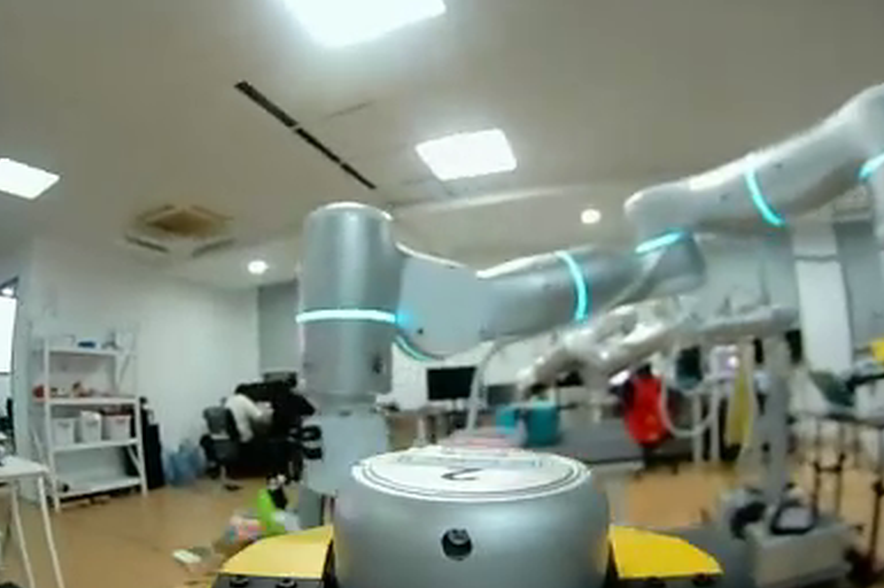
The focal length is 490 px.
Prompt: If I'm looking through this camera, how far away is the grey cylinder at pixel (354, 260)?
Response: 44.6 centimeters

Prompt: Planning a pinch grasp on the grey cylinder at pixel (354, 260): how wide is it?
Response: 9.7 centimeters

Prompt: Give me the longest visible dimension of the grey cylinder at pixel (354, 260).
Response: 18.6 centimeters

